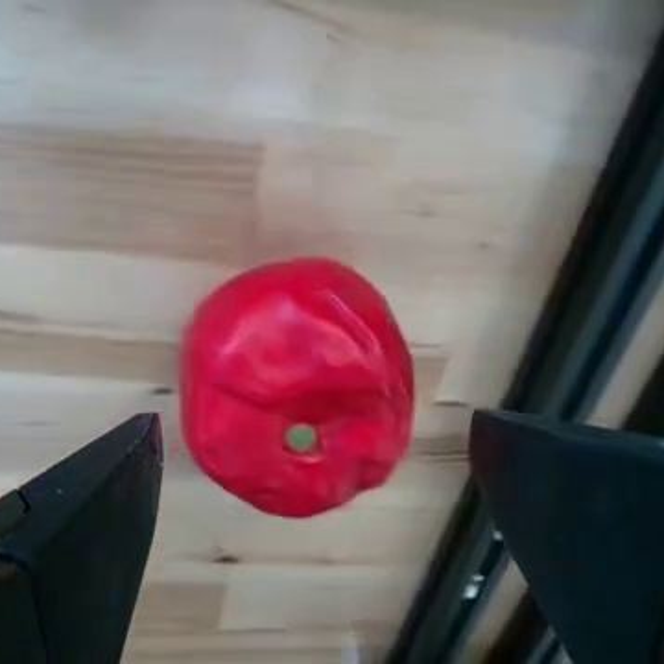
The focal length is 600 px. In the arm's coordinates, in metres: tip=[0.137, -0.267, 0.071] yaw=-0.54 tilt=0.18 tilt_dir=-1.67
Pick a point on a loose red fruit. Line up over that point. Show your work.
Loose red fruit: at (297, 384)
Going straight down, the gripper lands at: (302, 352)
Gap right in the picture: about -0.001 m
Gap up in the picture: about -0.006 m
Picture right, in the arm's axes = (cos(yaw), sin(yaw)) = (cos(-0.54), sin(-0.54)) = (0.858, -0.514)
Picture up, in the arm's axes = (-sin(yaw), cos(yaw)) = (0.514, 0.858)
Move = gap right * picture right + gap up * picture up = -0.001 * (0.858, -0.514) + (-0.006) * (0.514, 0.858) = (-0.004, -0.005) m
Goal = tip + move = (0.137, -0.267) + (-0.004, -0.005) = (0.133, -0.272) m
Length of the move = sqrt((-0.004)^2 + (-0.005)^2) = 0.006 m
Lined up before moving (within 0.02 m)? 0.006 < 0.02, so yes
